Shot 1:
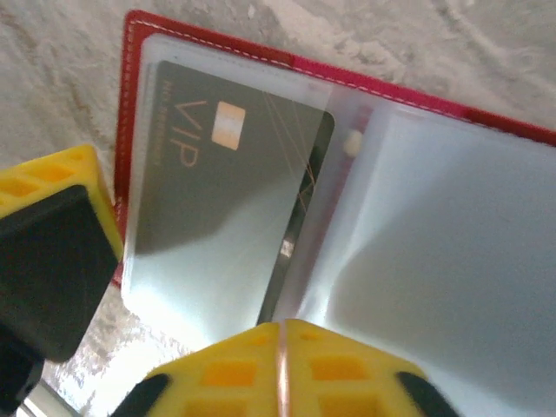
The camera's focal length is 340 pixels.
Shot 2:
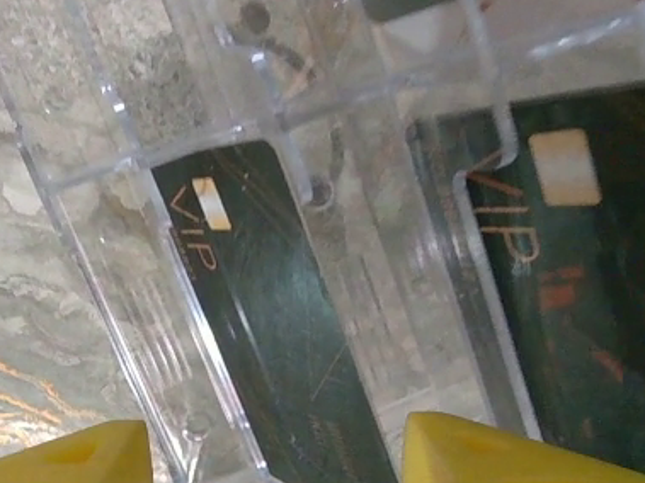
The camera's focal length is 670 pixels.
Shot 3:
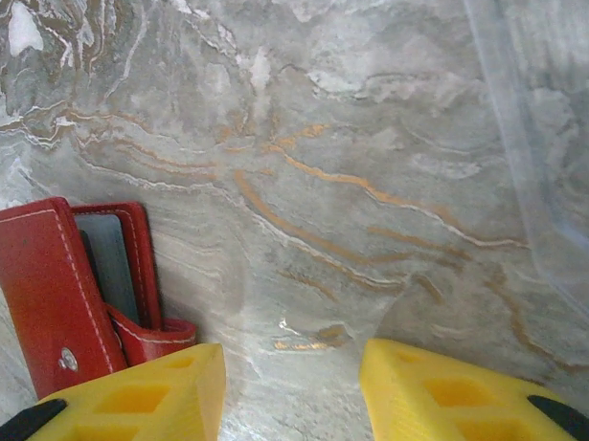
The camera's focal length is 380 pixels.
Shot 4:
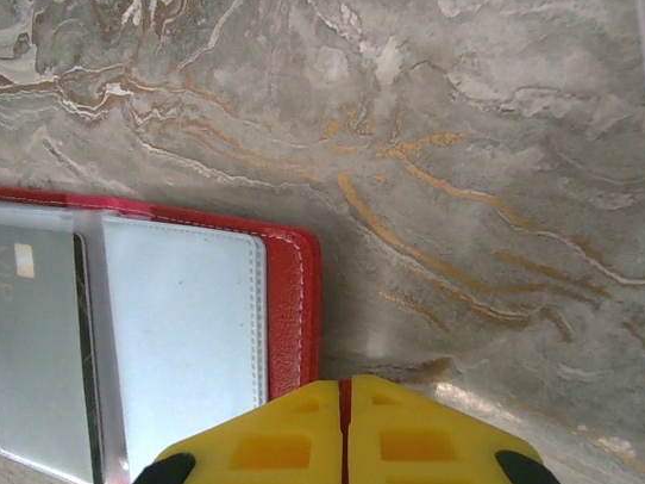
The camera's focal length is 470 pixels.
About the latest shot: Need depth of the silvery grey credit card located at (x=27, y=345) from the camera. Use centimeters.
15.9
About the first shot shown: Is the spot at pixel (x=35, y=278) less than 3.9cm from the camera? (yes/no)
No.
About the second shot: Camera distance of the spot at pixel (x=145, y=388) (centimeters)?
18.6
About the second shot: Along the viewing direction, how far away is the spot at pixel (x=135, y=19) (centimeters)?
16.3
